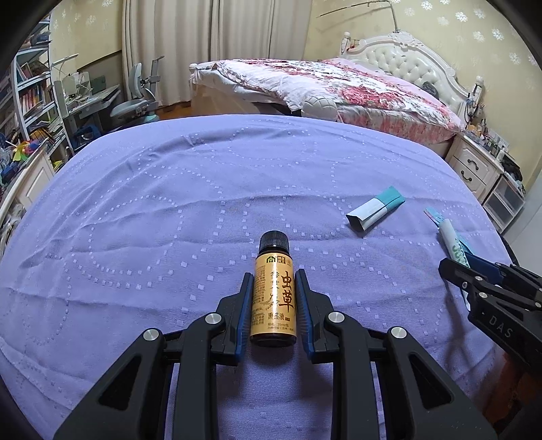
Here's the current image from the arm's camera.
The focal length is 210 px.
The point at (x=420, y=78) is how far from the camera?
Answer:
Somewhere near 129 cm.
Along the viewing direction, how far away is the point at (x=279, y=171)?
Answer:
That's 21 cm.
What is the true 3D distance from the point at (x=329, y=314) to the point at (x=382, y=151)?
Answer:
I get 28 cm.
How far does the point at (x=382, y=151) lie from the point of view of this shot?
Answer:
About 27 cm.
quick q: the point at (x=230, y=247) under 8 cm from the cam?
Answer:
No
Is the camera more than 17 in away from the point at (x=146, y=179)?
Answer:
No
